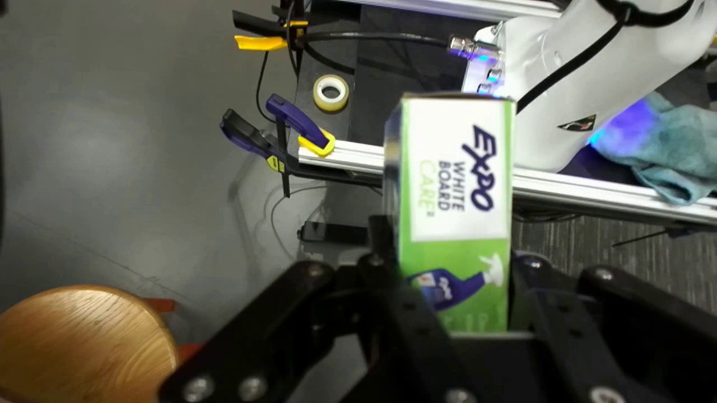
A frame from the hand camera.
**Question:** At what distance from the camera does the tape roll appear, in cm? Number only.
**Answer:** 54

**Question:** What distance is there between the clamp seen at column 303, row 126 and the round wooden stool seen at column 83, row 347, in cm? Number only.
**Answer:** 54

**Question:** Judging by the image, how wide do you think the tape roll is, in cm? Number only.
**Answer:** 5

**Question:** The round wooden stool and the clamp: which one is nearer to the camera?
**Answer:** clamp

